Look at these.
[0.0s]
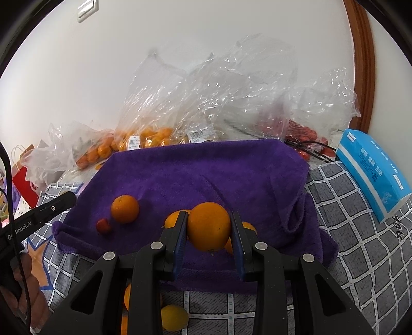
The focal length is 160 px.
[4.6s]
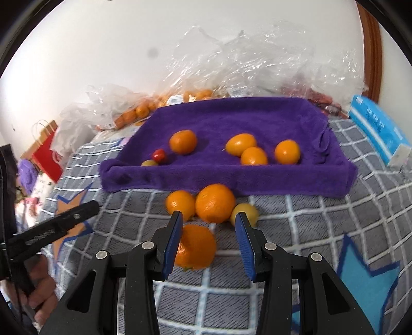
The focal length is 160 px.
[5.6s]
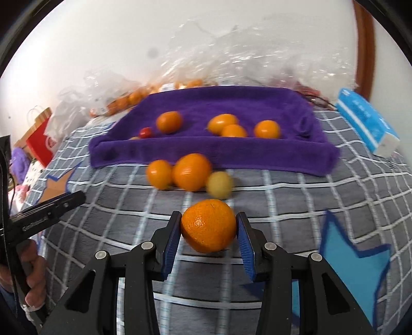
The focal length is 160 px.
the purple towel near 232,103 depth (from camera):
300 millimeters
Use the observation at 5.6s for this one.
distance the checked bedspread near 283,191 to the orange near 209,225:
96 millimeters
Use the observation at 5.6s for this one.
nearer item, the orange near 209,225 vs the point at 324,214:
The orange near 209,225
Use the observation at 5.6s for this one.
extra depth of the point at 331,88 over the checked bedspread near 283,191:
135 millimeters
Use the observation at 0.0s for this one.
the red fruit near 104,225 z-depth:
170 millimeters
